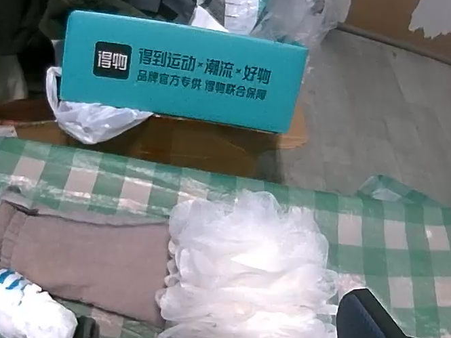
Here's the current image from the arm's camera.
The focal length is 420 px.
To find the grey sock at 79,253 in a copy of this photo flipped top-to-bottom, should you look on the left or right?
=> Left.
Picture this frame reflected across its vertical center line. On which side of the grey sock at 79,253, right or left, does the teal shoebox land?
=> Left.
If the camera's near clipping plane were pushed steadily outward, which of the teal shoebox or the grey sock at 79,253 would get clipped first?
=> The grey sock.
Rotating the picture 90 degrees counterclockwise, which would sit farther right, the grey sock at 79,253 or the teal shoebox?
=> The grey sock.
